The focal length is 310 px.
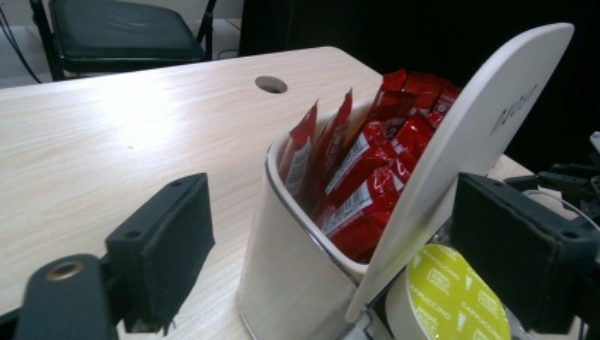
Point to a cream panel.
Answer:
(467, 142)

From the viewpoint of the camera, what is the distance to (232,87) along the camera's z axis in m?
0.420

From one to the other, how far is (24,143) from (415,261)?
324 mm

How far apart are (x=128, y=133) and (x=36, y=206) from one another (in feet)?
0.339

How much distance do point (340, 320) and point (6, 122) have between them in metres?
0.338

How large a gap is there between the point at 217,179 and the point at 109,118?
133 mm

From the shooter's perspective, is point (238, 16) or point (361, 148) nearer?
point (361, 148)

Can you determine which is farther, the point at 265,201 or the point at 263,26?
the point at 263,26

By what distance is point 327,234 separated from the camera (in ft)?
0.446

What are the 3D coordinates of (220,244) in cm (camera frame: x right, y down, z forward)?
(-6.5, 6.0, 24.7)

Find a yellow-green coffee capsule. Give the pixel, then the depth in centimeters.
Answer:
[453, 298], 13.1 centimeters

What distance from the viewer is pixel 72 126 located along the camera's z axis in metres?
0.293

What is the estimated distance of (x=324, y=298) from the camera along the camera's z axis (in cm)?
12.0

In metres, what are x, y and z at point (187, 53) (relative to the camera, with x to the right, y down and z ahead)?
(-0.342, -0.356, 0.929)

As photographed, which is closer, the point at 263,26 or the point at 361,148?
the point at 361,148

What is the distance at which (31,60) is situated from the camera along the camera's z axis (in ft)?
3.868

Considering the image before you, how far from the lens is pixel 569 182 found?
0.354 metres

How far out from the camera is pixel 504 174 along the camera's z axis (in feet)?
1.463

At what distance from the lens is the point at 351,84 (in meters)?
0.527
